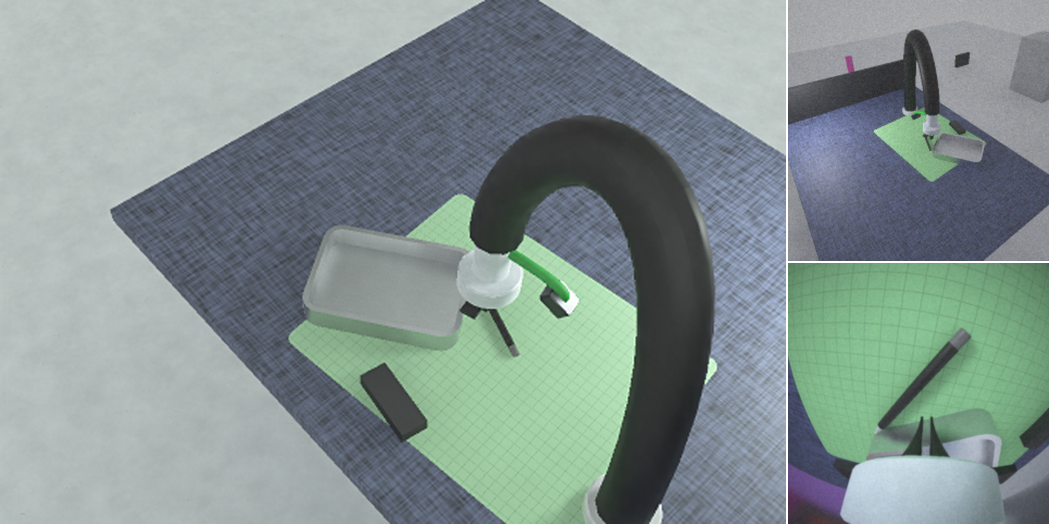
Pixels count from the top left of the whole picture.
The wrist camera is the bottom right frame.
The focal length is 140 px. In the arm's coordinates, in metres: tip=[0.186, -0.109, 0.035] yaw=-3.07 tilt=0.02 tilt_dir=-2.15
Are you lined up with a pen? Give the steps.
Pen: pixel (925, 376)
Where the gripper would land: (927, 399)
Error right in the picture: about -0.002 m
Error up in the picture: about 0.030 m
Picture right, in the arm's axes = (cos(yaw), sin(yaw)) = (cos(-3.07), sin(-3.07)) = (-0.997, -0.072)
Picture up, in the arm's axes = (-sin(yaw), cos(yaw)) = (0.072, -0.997)
Move = error right * picture right + error up * picture up = -0.002 * (-0.997, -0.072) + 0.030 * (0.072, -0.997) = (0.004, -0.030) m
Target = tip + move = (0.186, -0.109) + (0.004, -0.030) = (0.190, -0.139) m
Distance to move = sqrt(0.004^2 + (-0.030)^2) = 0.030 m
Lined up (within 0.02 m)? 0.030 >= 0.02, so no
